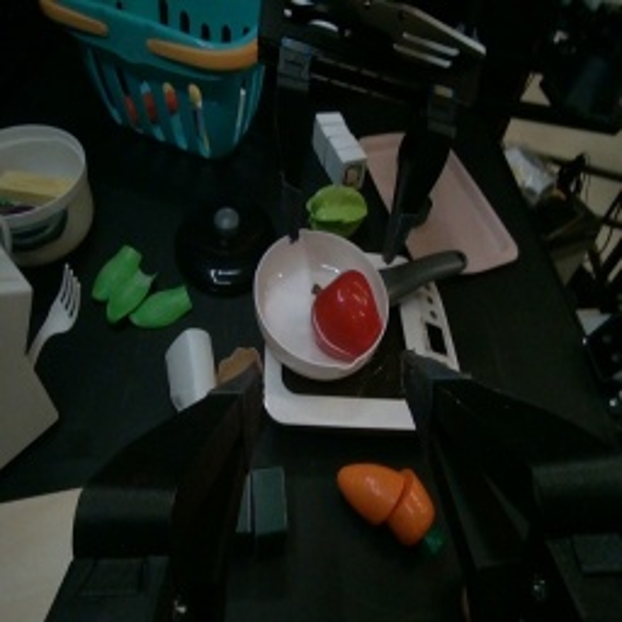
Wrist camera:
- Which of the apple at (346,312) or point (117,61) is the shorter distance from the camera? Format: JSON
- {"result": "apple at (346,312)"}
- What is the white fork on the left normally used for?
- Eating food
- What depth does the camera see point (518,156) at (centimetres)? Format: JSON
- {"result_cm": 99.5}
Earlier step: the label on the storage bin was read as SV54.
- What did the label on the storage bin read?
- SV54
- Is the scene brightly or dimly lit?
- Dimly lit
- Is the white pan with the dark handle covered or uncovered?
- Uncovered
